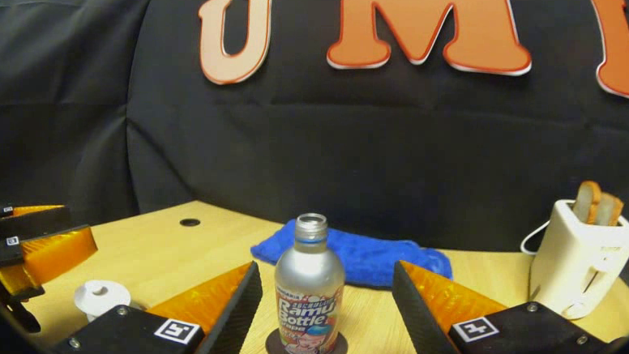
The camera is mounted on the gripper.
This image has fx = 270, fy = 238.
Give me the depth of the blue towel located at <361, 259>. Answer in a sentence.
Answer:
From the lens, the blue towel located at <361, 259> is about 0.380 m away.
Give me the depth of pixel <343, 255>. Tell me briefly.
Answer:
From the lens, pixel <343, 255> is about 0.400 m away.
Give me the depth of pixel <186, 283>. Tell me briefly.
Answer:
From the lens, pixel <186, 283> is about 0.356 m away.
